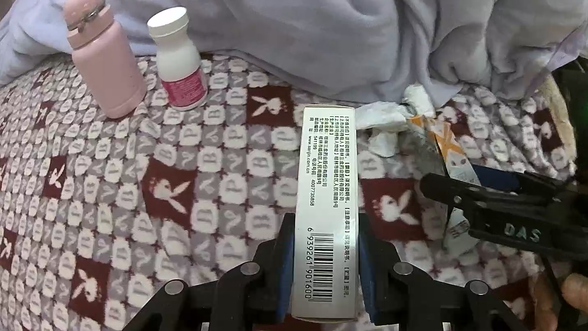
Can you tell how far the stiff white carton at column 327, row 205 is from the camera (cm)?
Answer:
10.8 cm
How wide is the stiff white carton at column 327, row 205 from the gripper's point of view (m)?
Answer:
0.027 m
